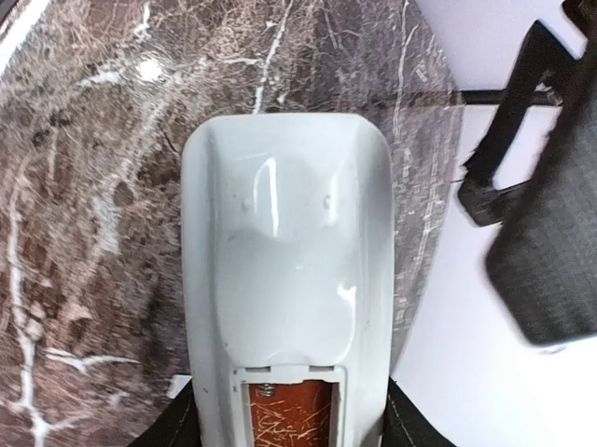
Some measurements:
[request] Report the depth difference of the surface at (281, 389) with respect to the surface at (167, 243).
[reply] -6.0 in
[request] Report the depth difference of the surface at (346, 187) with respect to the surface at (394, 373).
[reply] -20.5 in
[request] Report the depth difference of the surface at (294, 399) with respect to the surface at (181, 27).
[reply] -5.0 in
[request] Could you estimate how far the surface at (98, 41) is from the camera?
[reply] 6.1 in
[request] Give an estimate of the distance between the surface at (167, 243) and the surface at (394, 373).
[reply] 22.2 in
